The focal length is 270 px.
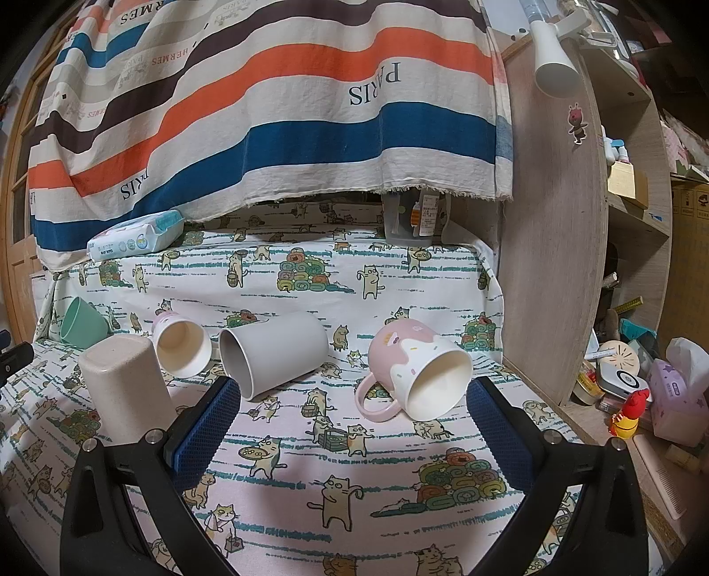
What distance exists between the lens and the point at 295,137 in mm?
312

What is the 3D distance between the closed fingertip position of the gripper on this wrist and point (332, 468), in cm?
11.9

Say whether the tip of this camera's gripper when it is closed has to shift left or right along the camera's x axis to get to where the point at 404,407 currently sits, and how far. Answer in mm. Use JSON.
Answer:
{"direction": "right", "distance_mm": 44}

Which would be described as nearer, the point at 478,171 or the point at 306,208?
the point at 478,171

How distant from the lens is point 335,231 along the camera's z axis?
0.47m

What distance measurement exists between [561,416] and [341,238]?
0.41 meters

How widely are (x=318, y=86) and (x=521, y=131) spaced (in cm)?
29.7

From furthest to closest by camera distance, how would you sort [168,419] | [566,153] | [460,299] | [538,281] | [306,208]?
[306,208]
[460,299]
[538,281]
[566,153]
[168,419]

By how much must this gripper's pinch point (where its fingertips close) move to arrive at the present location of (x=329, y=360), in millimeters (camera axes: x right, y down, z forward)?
(-35, 50, 244)

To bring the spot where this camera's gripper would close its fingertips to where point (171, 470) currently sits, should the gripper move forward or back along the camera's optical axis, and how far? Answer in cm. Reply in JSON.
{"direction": "back", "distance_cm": 7.7}

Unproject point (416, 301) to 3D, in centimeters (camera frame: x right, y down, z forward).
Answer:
(9.4, 0.3, 40.6)

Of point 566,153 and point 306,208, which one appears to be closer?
point 566,153

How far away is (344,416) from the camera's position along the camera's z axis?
0.26 meters

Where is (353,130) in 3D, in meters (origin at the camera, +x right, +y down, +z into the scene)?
(-0.001, -0.253, 0.351)

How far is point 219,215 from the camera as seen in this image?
0.41m

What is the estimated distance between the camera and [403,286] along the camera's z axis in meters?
0.40

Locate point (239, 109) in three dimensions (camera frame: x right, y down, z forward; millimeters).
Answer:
(-178, -292, 316)

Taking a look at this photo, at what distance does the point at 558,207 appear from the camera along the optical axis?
245 mm

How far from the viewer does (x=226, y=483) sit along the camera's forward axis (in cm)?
15.8

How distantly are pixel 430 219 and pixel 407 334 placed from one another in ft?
0.63

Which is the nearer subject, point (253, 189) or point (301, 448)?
point (301, 448)

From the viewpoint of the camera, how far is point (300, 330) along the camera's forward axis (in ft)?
0.98

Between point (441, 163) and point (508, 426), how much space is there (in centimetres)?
30.8

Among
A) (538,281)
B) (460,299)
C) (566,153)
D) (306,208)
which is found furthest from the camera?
(306,208)

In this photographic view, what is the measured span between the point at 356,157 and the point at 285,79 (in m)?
0.16

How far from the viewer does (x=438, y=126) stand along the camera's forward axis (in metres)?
0.28

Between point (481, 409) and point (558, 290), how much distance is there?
260 millimetres
